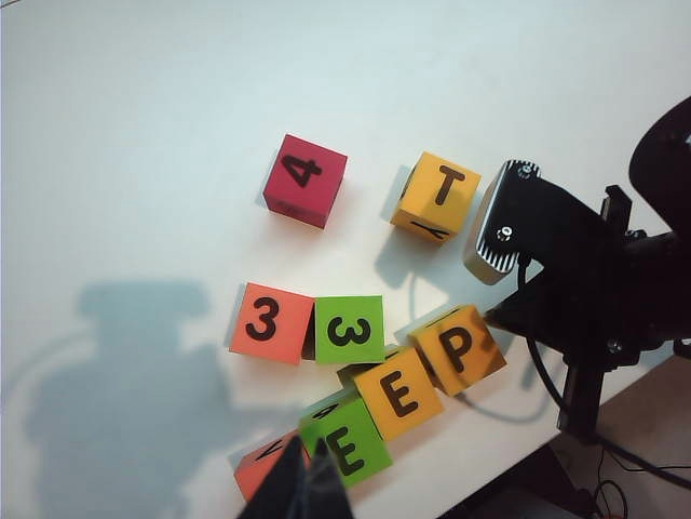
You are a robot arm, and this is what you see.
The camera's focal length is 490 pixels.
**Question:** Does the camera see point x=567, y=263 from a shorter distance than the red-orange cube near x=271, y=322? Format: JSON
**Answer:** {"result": true}

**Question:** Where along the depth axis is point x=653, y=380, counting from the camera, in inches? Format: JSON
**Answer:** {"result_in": 46.9}

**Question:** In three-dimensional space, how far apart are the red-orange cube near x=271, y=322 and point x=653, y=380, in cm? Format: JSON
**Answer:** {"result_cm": 117.1}

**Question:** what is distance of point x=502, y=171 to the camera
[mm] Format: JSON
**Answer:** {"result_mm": 279}

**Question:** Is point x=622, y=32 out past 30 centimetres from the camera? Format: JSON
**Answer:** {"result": true}

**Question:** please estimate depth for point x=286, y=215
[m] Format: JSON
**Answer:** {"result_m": 0.417}

